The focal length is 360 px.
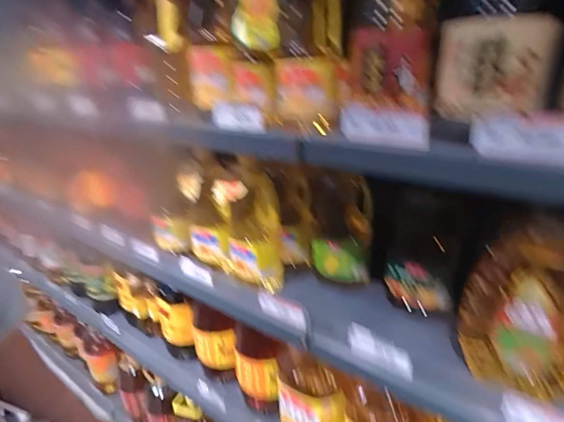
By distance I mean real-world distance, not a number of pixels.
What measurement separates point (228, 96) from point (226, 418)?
0.80 metres

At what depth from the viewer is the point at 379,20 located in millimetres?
414

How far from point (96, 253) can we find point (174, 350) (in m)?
0.41

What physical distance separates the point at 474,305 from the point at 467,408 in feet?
0.46

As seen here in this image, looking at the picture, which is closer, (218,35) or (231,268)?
(218,35)

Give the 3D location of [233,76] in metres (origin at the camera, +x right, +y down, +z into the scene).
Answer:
(-0.079, -0.222, 0.596)

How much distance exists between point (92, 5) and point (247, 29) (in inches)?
18.49

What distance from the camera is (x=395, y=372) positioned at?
55.4 cm

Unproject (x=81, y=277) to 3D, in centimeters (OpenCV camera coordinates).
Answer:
(-72.8, 24.3, 131.9)

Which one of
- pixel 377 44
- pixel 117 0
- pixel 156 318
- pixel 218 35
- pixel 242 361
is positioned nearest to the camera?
pixel 377 44

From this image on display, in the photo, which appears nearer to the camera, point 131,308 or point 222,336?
point 222,336

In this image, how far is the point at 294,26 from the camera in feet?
1.78

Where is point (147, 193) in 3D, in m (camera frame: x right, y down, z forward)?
(-0.316, -0.041, 0.854)

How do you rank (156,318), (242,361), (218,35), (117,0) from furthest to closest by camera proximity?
1. (156,318)
2. (242,361)
3. (117,0)
4. (218,35)

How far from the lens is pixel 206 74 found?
0.62 m

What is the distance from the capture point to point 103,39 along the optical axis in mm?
799

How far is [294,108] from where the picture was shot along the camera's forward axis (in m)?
0.51

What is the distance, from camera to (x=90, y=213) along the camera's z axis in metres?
1.06

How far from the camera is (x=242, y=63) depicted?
56.6cm

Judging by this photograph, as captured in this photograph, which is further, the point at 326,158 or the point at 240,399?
the point at 240,399

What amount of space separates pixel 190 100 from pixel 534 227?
57.6 cm

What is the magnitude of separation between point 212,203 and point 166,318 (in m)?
0.48

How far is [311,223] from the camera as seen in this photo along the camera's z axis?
0.81 metres
